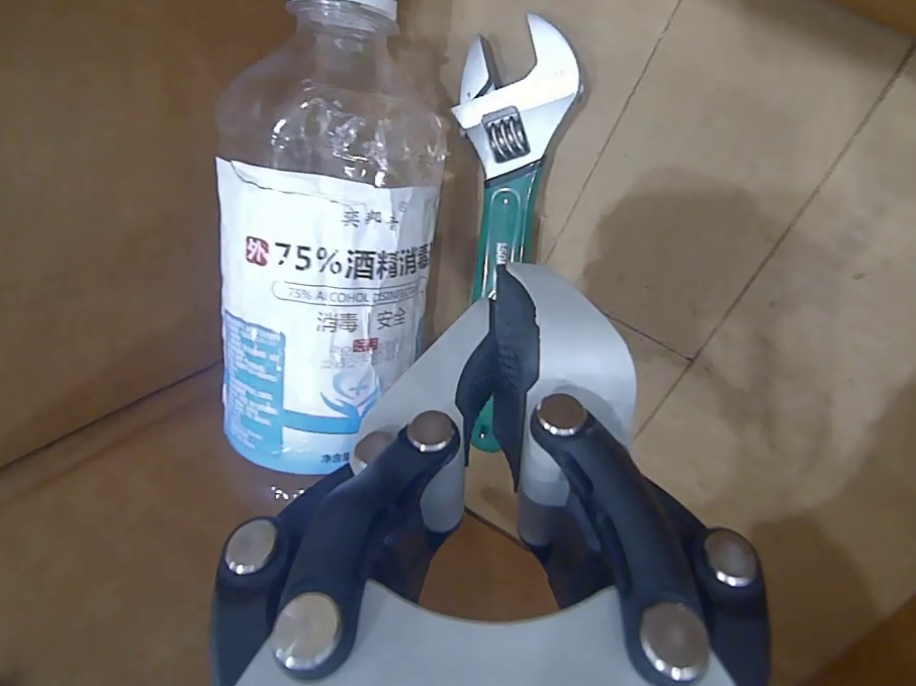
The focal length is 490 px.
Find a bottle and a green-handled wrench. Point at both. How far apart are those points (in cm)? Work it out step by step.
Bottle: pixel (330, 167), depth ≈ 12.9 cm
Green-handled wrench: pixel (509, 122), depth ≈ 15.2 cm
Gap across the image ≈ 5.2 cm
Depth gap = 15.2 - 12.9 = 2.3 cm
Total distance = √(gap across the image² + depth gap²) = √(5.2² + 2.3²) = 5.7 cm
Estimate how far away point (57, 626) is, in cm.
12.0
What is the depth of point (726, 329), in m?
0.157
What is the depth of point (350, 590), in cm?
6.1
